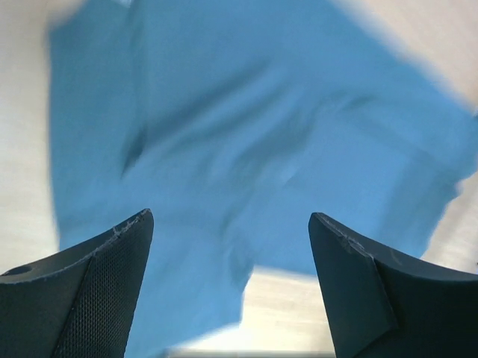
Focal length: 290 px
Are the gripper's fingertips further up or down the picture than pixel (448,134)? Down.
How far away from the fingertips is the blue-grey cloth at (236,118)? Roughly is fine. Roughly 18 centimetres.
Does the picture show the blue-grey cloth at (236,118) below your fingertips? No.
